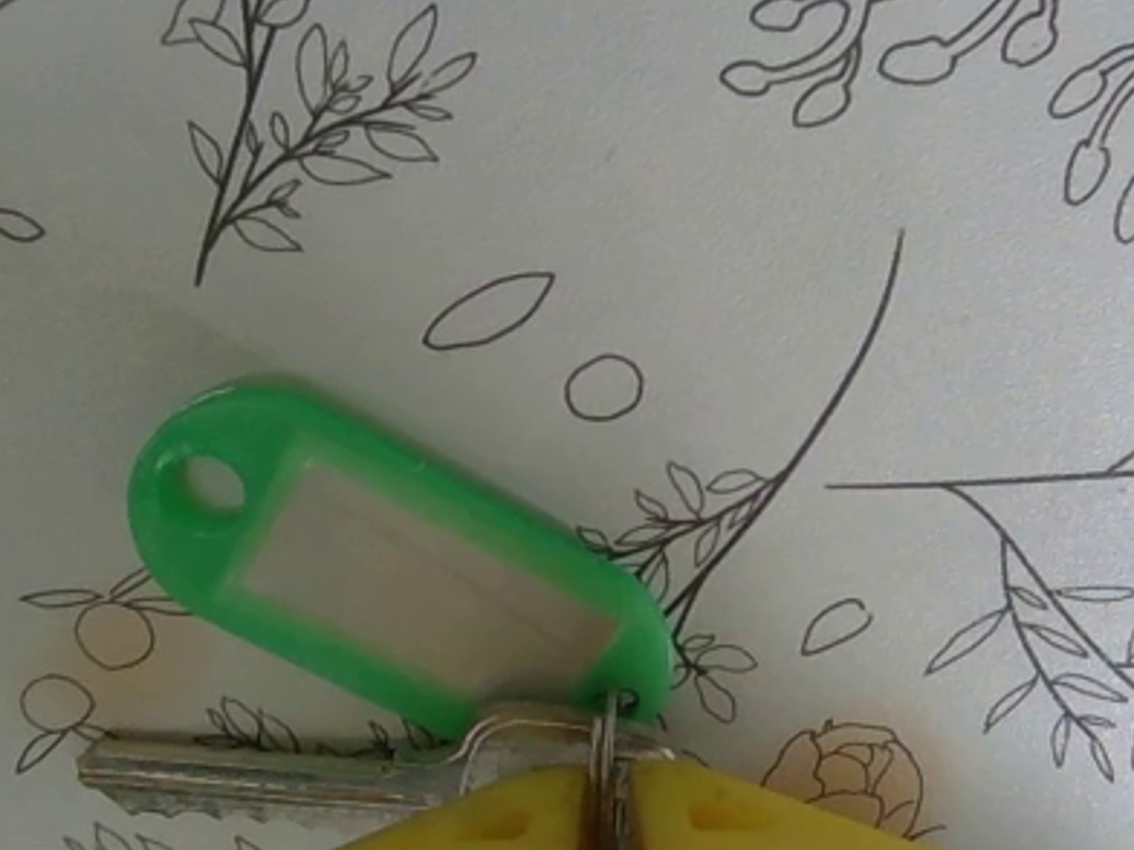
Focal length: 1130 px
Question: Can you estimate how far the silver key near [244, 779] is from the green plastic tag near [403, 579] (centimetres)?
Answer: 2.5

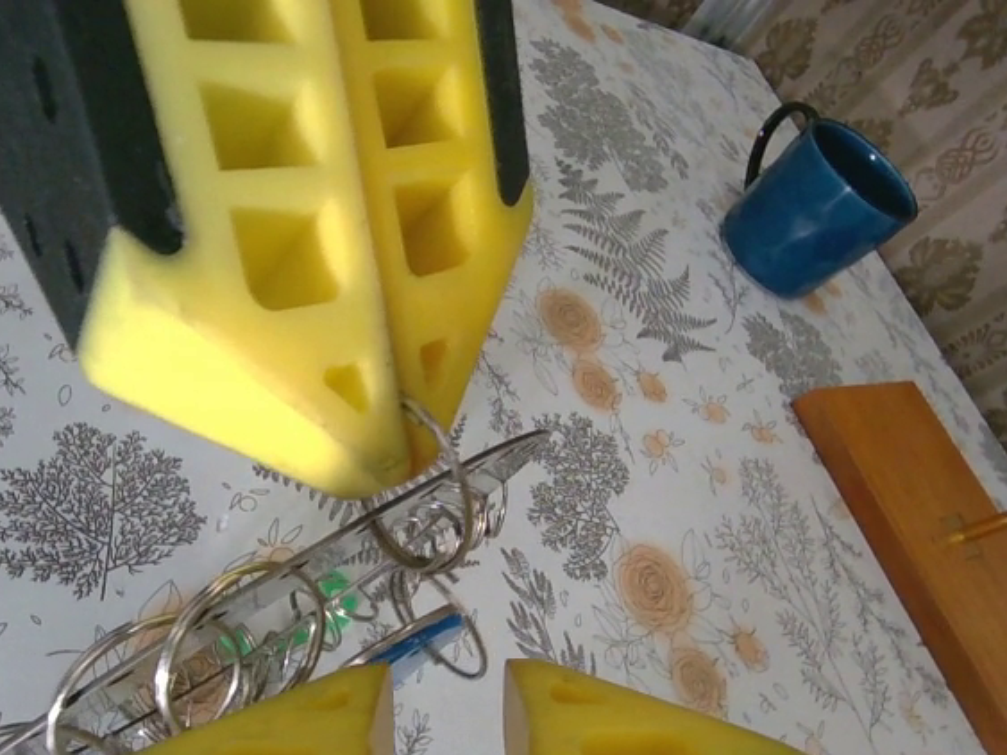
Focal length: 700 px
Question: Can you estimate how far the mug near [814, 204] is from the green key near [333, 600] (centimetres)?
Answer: 38.0

